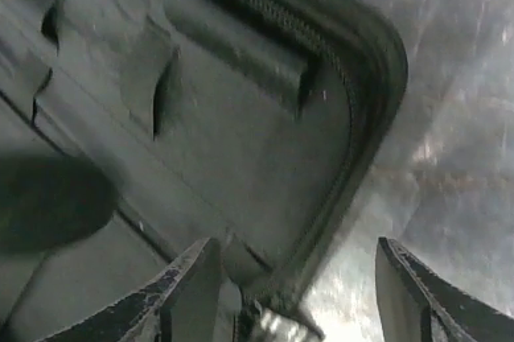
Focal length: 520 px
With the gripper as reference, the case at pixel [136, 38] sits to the left.
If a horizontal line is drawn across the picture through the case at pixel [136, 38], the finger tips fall below it.
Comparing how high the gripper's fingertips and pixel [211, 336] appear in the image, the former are higher.
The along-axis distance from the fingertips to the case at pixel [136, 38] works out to 72 millimeters.
